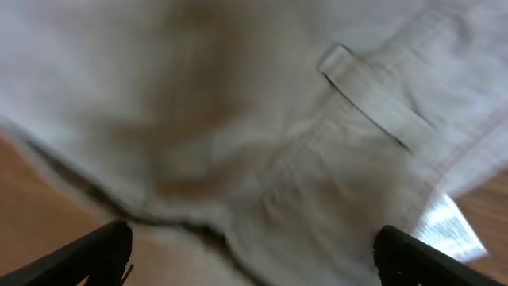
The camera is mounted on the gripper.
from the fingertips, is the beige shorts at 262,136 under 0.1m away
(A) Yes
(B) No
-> (A) Yes
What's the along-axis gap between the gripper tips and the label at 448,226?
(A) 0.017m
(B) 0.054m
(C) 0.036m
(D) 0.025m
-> (C) 0.036m
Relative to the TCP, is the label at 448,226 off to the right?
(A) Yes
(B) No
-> (A) Yes
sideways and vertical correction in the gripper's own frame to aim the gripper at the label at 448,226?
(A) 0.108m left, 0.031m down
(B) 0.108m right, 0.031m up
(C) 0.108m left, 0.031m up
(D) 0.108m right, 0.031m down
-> (D) 0.108m right, 0.031m down
